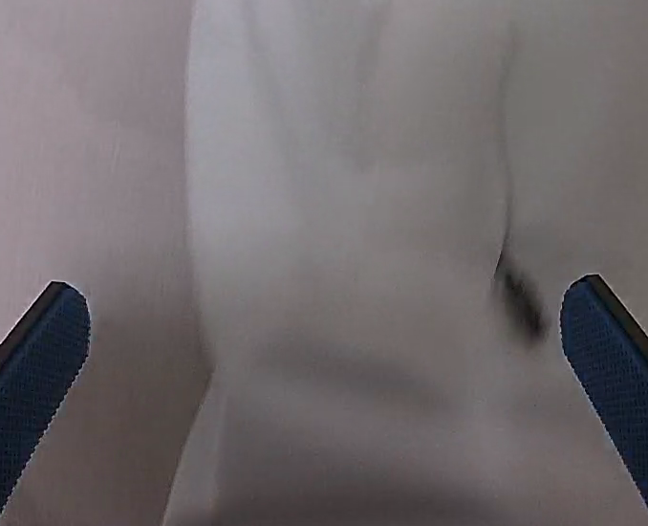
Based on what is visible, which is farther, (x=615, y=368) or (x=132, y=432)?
(x=132, y=432)

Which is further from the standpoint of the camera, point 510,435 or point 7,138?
point 7,138

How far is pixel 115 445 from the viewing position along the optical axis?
0.151 m

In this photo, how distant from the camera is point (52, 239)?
158 millimetres

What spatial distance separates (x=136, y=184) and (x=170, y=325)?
0.042m

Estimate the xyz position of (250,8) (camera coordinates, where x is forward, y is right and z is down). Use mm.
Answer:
(147, -20, -68)

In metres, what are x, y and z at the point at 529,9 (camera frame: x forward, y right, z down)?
(0.162, 0.065, -0.076)

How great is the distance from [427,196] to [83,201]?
0.317ft

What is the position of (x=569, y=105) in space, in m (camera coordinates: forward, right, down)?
(0.157, 0.072, -0.043)

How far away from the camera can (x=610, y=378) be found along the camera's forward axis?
0.308 feet

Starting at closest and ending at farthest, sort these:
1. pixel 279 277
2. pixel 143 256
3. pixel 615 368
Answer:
pixel 615 368 → pixel 279 277 → pixel 143 256

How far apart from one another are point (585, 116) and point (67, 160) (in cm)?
15.4

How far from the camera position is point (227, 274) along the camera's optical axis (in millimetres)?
129

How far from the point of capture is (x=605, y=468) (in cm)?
13.4

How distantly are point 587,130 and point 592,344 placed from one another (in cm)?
8.0

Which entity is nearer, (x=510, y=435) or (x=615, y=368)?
(x=615, y=368)

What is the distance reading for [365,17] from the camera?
0.154 m

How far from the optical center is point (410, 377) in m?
0.132

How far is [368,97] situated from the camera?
14.9 cm

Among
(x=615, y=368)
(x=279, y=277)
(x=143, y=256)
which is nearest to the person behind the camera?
(x=615, y=368)

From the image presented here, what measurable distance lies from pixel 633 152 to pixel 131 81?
153 mm

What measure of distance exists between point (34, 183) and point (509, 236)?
0.450ft

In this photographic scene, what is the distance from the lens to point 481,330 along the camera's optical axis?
0.140 meters
